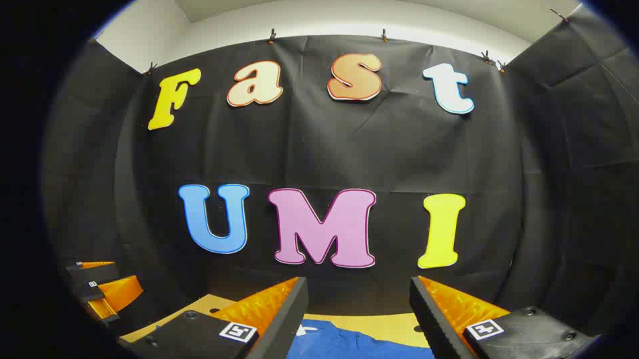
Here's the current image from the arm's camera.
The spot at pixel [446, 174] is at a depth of 25.4 inches.
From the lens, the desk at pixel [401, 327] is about 23.1 inches away.
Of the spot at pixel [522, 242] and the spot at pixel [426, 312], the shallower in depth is the spot at pixel [426, 312].
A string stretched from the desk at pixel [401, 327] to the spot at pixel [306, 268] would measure 18.2 inches.
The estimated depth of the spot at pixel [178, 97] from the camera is 31.2 inches.
